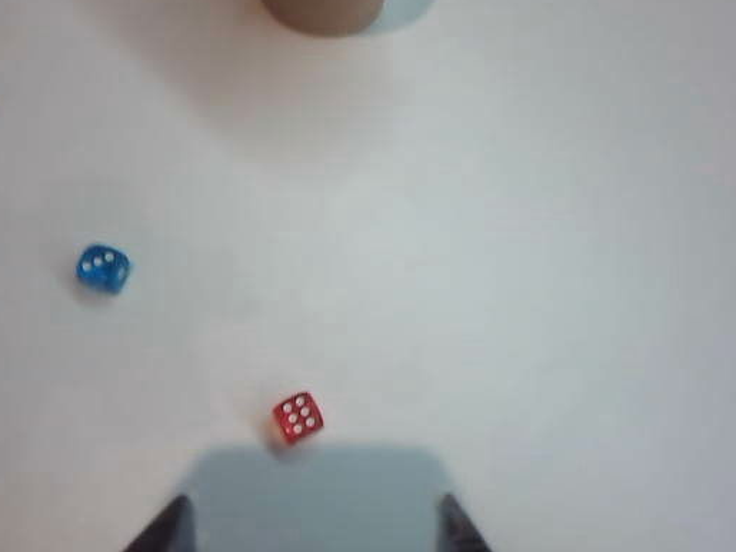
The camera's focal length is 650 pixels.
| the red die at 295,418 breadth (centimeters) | 1.2 |
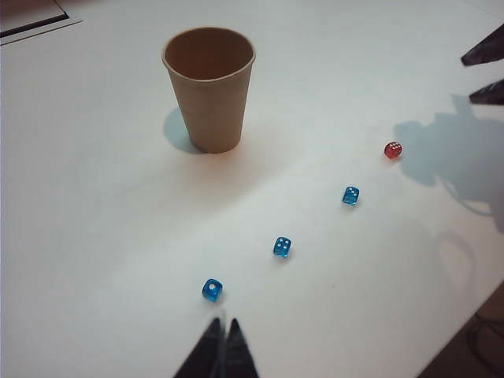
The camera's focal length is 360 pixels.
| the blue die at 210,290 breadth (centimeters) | 1.4 |
